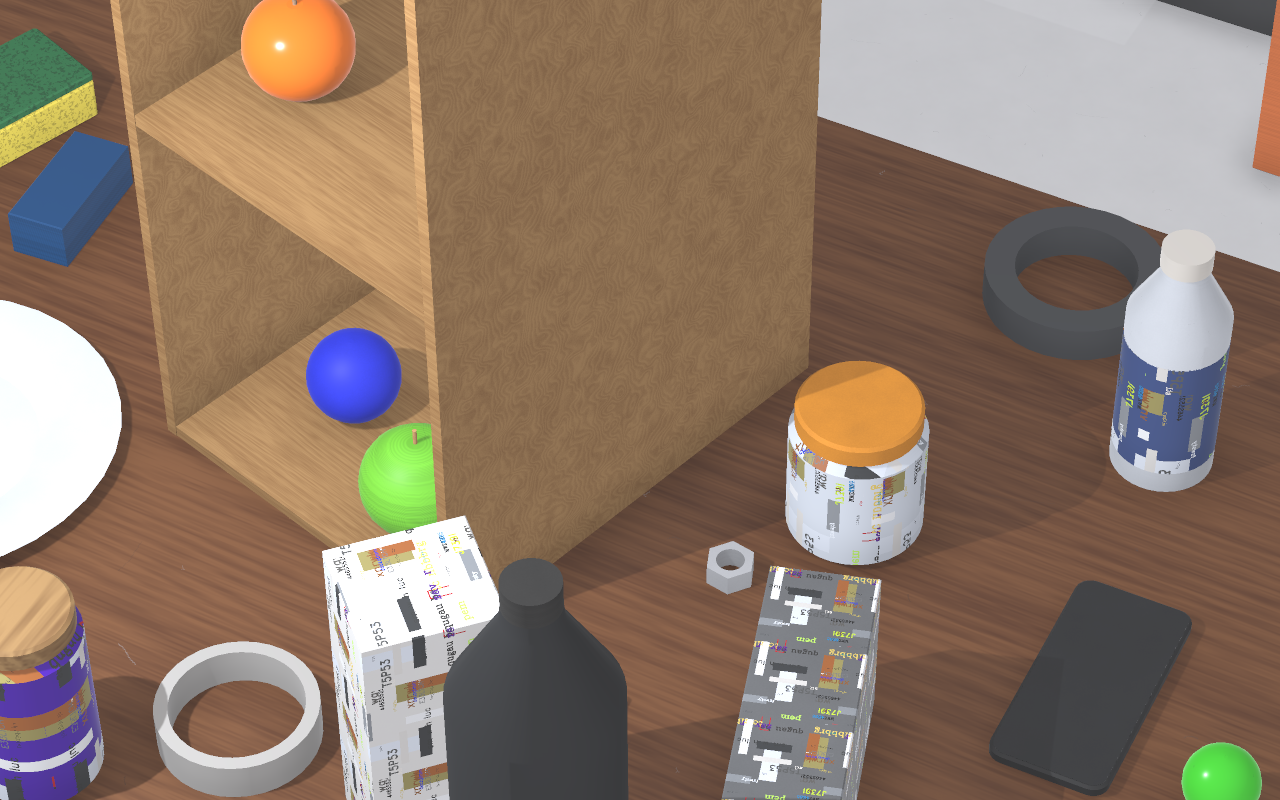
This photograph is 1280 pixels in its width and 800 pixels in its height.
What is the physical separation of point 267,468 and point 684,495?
246mm

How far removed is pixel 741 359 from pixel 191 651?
1.202 ft

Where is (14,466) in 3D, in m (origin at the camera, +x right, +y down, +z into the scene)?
(-0.370, 0.039, 2.204)

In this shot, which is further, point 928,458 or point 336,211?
point 928,458

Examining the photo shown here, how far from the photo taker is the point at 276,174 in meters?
2.015

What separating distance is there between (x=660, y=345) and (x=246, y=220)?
0.257 metres

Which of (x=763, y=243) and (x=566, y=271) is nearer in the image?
(x=566, y=271)

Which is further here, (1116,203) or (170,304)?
(1116,203)

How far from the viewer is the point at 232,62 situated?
2082mm

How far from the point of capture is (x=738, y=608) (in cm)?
212.7

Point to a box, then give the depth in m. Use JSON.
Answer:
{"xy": [70, 198], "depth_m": 2.329}

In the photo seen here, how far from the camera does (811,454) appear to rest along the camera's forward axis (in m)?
2.101

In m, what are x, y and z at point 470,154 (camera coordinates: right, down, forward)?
(-0.086, -0.124, 1.885)

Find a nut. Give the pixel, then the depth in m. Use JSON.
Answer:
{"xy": [733, 558], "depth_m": 2.146}

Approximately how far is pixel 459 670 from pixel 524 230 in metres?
0.289

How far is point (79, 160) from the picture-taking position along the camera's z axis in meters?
2.354

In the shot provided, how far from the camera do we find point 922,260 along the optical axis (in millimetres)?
2333

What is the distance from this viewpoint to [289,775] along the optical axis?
2.035 m

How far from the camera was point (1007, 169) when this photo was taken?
3.786 metres
